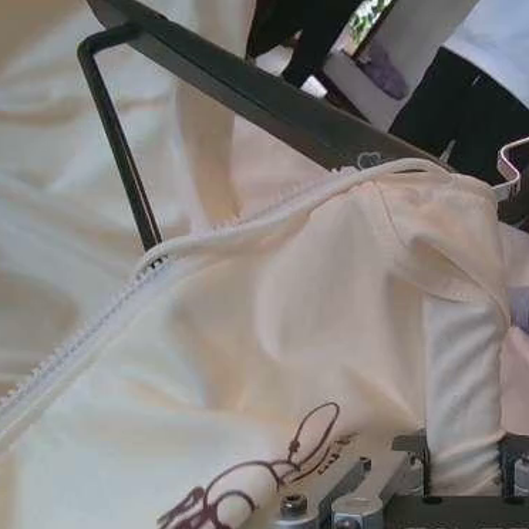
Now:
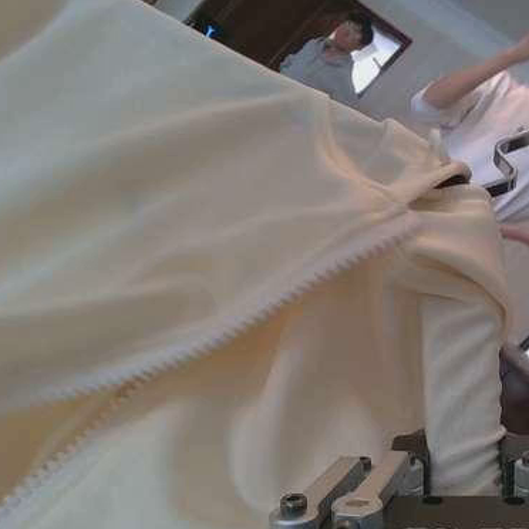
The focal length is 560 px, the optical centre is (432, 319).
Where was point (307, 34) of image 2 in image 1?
out of view
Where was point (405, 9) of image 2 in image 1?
out of view
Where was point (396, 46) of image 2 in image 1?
out of view
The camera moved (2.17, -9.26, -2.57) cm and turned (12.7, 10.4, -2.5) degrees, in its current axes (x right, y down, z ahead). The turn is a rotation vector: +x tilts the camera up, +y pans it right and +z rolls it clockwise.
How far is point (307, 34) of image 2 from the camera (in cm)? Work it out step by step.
Match in image 1: out of view, so can't triangulate
Depth by eye: about 453.9 cm
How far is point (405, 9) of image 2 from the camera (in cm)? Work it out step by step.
Match in image 1: out of view, so can't triangulate
Depth by eye: about 441.3 cm
